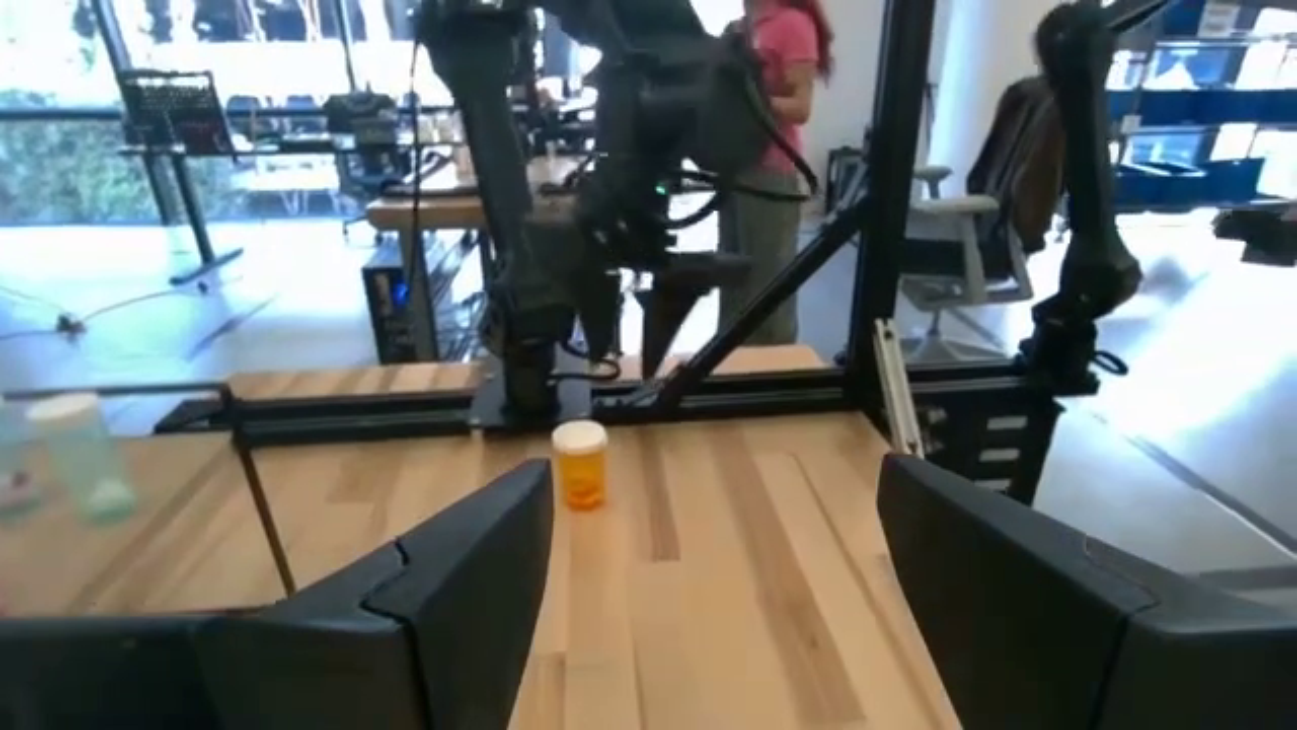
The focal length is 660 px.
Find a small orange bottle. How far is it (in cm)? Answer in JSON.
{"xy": [578, 439], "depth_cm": 55.4}
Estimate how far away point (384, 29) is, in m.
3.55
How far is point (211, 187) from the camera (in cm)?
380.0
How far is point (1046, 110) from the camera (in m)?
2.04
